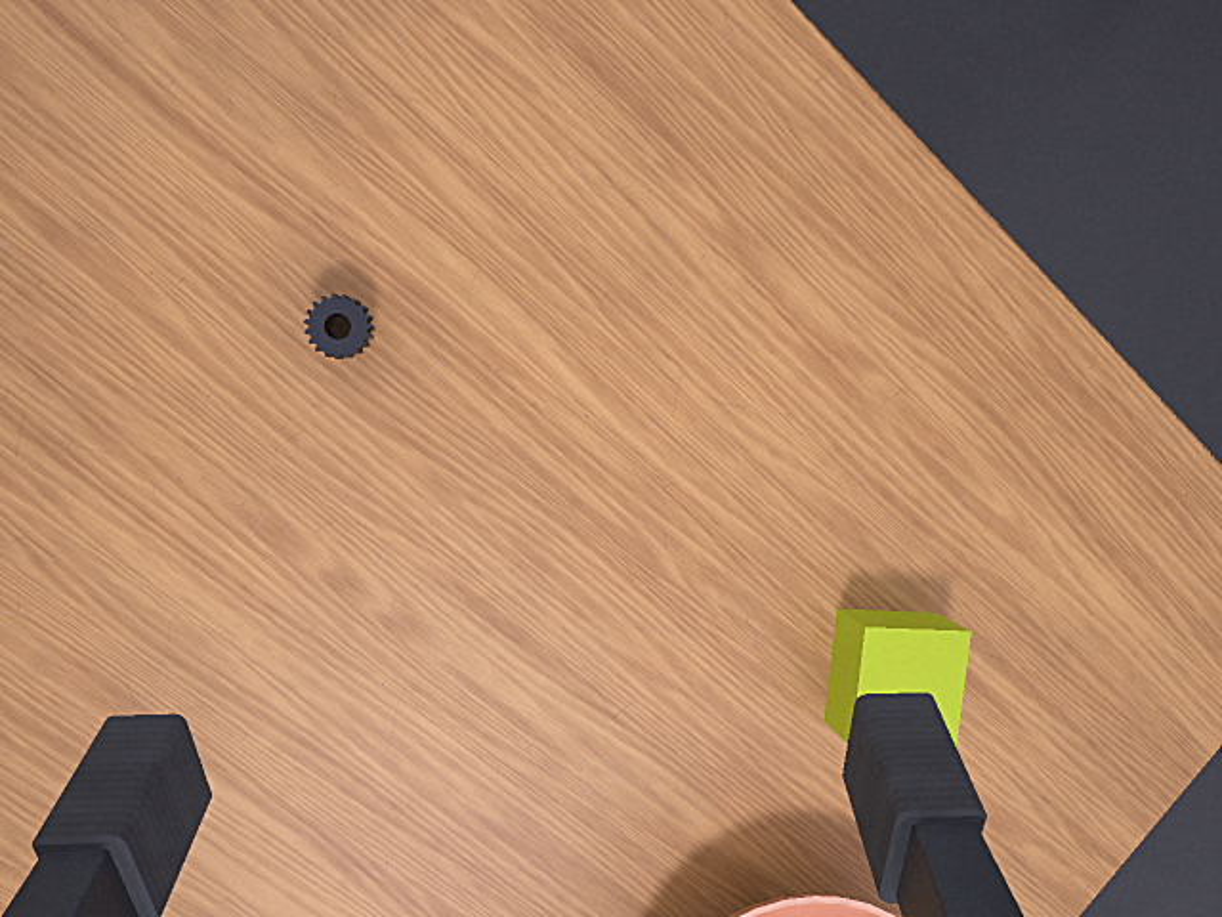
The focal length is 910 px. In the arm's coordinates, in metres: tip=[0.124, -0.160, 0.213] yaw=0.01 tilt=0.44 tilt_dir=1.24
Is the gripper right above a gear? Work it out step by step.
Gear: pixel (325, 321)
Spot straight below the gripper: (473, 473)
Error right in the image ≈ -0.055 m
Error up in the image ≈ 0.064 m
Image right, in the arm's axes = (cos(yaw), sin(yaw)) = (cos(0.01), sin(0.01)) = (1.000, 0.010)
Image up, in the arm's axes = (-sin(yaw), cos(yaw)) = (-0.010, 1.000)
Move = error right · image right + error up · image up = -0.055 · (1.000, 0.010) + 0.064 · (-0.010, 1.000) = (-0.056, 0.063) m
Target = tip + move = (0.124, -0.160) + (-0.056, 0.063) = (0.068, -0.097) m
Length of the move = √((-0.056)² + 0.063²) = 0.084 m
Lined up (within 0.02 m)? 0.084 ≥ 0.02, so no
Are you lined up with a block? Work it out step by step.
Block: pixel (896, 661)
Spot straight below the gripper: (473, 473)
Error right in the image ≈ 0.180 m
Error up in the image ≈ -0.089 m
Image right, in the arm's axes = (cos(yaw), sin(yaw)) = (cos(0.01), sin(0.01)) = (1.000, 0.010)
Image up, in the arm's axes = (-sin(yaw), cos(yaw)) = (-0.010, 1.000)
Move = error right · image right + error up · image up = 0.180 · (1.000, 0.010) + (-0.089) · (-0.010, 1.000) = (0.181, -0.087) m
Target = tip + move = (0.124, -0.160) + (0.181, -0.087) = (0.305, -0.247) m
Length of the move = √(0.181² + (-0.087)²) = 0.201 m
Lined up (within 0.02 m)? 0.201 ≥ 0.02, so no
